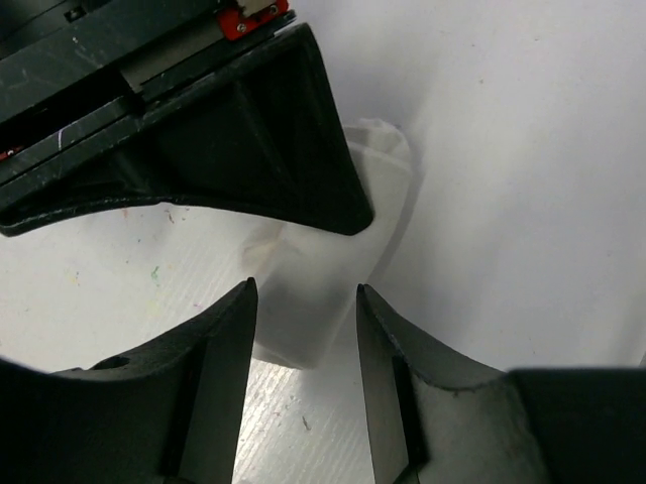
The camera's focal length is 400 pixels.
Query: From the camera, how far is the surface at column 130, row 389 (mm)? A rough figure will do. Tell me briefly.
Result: 54 mm from the camera.
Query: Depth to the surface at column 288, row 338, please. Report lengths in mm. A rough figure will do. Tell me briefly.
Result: Depth: 163 mm.
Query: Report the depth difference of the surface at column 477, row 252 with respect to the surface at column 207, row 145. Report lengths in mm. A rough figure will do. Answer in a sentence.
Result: The gap is 57 mm.
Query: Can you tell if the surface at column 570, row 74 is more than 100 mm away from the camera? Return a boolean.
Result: true
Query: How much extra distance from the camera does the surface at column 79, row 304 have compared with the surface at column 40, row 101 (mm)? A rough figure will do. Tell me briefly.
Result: Around 122 mm deeper.
